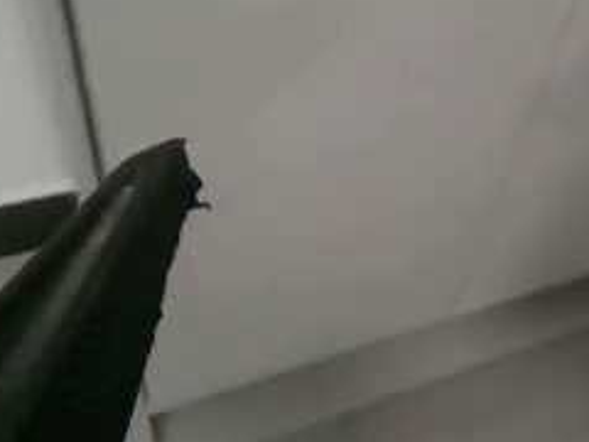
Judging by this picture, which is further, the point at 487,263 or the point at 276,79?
the point at 487,263

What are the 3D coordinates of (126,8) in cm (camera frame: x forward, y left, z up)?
(33.0, 6.5, 8.5)

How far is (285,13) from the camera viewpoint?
0.365 m

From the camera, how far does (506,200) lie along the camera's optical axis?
1.964 ft

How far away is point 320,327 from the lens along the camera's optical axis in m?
0.638

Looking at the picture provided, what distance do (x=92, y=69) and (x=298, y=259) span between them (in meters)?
0.229

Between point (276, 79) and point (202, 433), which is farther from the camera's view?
point (202, 433)

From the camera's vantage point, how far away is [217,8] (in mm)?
349

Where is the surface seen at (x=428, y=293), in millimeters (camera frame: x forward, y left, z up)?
(675, -114, -61)

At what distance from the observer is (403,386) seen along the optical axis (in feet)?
2.710

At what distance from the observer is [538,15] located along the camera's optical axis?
44.0 centimetres

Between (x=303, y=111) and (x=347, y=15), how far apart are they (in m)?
0.061

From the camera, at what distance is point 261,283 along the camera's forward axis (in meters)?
0.545

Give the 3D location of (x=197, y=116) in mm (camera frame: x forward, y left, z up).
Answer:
(394, 45, 50)

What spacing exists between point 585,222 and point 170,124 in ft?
1.449

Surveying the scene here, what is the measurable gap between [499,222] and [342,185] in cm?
19.0

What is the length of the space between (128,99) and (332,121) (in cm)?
11.8

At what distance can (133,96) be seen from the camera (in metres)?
0.368

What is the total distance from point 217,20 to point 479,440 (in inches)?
23.40

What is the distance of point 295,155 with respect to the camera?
451 mm
